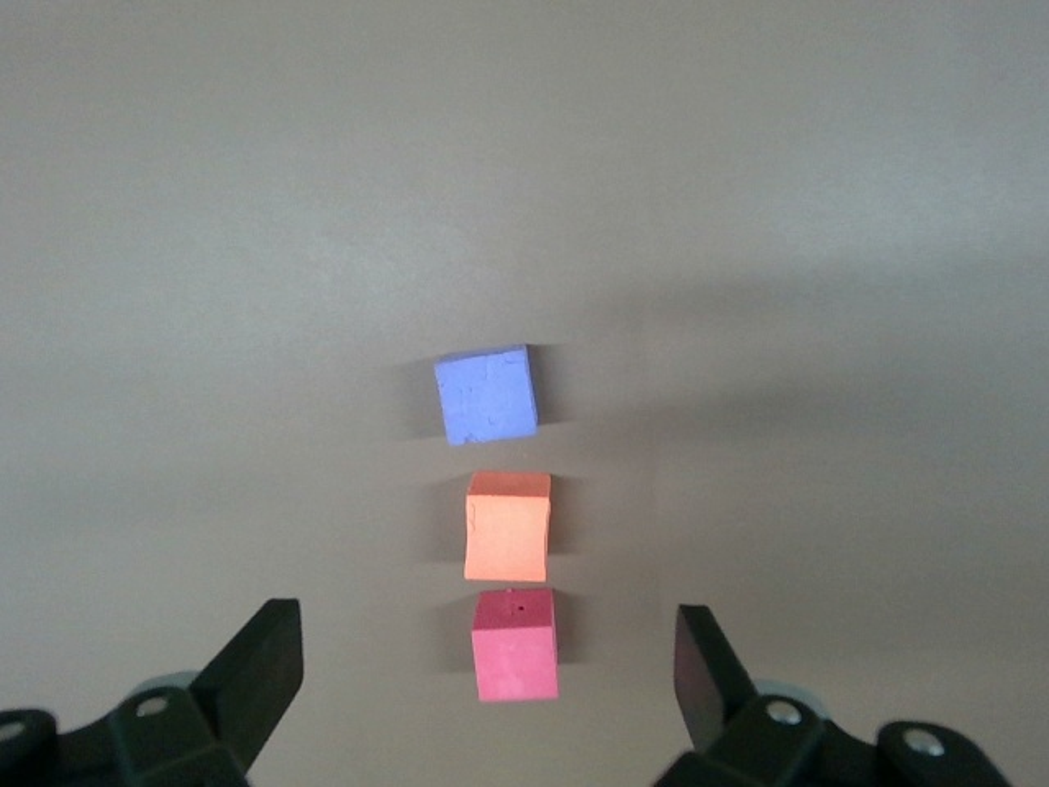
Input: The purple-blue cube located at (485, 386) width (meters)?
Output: ~0.062 m
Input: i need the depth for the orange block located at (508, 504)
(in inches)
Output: ~17.6 in
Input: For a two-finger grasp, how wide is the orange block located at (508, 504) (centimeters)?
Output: ~5.7 cm
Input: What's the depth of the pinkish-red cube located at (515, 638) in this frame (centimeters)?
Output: ~46.7 cm
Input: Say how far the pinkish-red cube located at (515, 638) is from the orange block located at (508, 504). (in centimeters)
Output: ~10.4 cm
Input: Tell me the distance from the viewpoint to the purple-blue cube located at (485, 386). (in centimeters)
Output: ~43.2 cm
